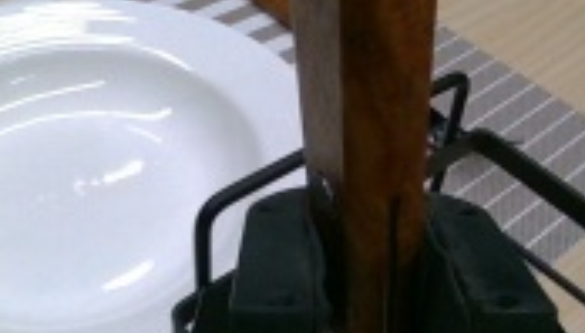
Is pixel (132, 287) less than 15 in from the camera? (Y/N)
Y
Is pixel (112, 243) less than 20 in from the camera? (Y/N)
Y
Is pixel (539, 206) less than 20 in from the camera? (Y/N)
Y
